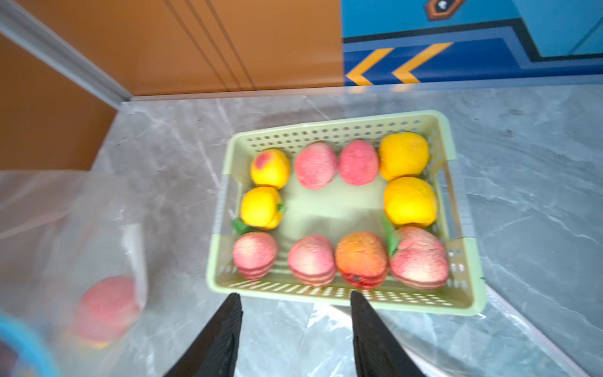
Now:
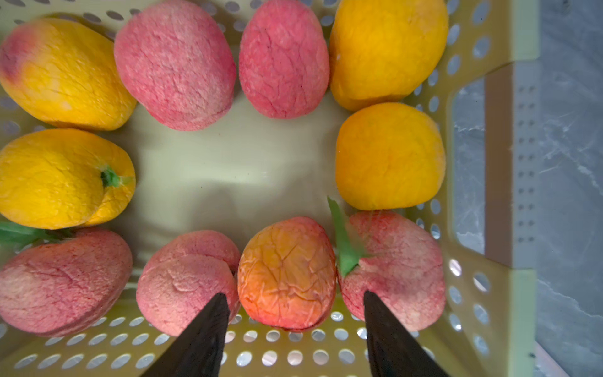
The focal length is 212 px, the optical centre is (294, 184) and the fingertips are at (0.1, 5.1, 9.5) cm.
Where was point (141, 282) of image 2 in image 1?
[292, 250]
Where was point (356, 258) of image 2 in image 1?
[396, 243]
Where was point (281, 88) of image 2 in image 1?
[358, 171]
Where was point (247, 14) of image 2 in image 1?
[342, 145]
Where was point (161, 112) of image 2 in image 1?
[309, 180]
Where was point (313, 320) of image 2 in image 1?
[376, 273]
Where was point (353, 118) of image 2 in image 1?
[390, 182]
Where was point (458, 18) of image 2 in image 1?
[432, 145]
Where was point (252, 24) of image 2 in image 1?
[346, 149]
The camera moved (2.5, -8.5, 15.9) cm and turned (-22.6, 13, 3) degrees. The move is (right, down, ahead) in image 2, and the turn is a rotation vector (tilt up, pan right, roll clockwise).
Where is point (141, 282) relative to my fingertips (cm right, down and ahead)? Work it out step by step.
In image 1: (292, 250)
Lens distortion: small
Corrected for the turn = (292, 250) rotated by (22.6, -13, -3) degrees = (245, 166)
Parallax in y = 166 − 282 = -116 px
Pixels from centre = 166 − 184 = -18 px
Depth = (focal length × move down − pixels from centre × move ahead) / parallax = (212 × (-8.5) − (-18) × 15.9) / (-116) = (-1802 − (-286.2)) / (-116) = -1515.8 / (-116) = 13.1 cm
Right of the camera ≈ -9.5 cm
Down from the camera ≈ 5.6 cm
Offset = (right, down, depth) − fingertips = (-9.5, 5.6, 13.1) − (0.1, 5.1, 9.5) = (-9.6, 0.5, 3.6) cm
Between the fingers? no
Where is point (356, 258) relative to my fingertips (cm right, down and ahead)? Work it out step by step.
In image 1: (396, 243)
Lens distortion: small
Corrected for the turn = (396, 243) rotated by (22.6, -13, -3) degrees = (340, 153)
Parallax in y = 153 − 258 = -105 px
Pixels from centre = 153 − 184 = -31 px
Depth = (focal length × move down − pixels from centre × move ahead) / parallax = (212 × (-8.5) − (-31) × 15.9) / (-105) = (-1802 − (-492.9)) / (-105) = -1309.1 / (-105) = 12.5 cm
Right of the camera ≈ 3.7 cm
Down from the camera ≈ 4.1 cm
Offset = (right, down, depth) − fingertips = (3.7, 4.1, 12.5) − (0.1, 5.1, 9.5) = (3.6, -1.0, 3.0) cm
Between the fingers? no
